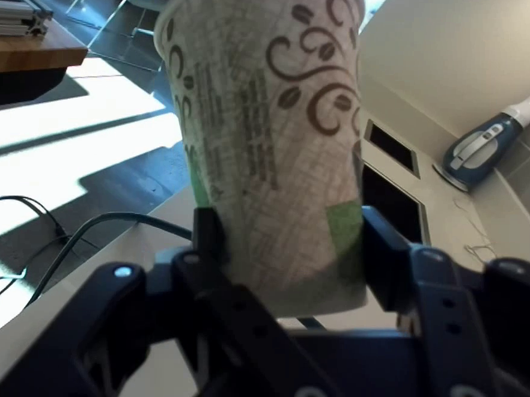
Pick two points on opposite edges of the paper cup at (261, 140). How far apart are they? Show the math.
True span: about 6.0 cm
Opposite edges: (183, 140), (358, 140)
Span in pixels = 358 - 183 = 175 px
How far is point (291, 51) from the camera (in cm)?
13.5
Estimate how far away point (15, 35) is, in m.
0.524
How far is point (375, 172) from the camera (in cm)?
97.3
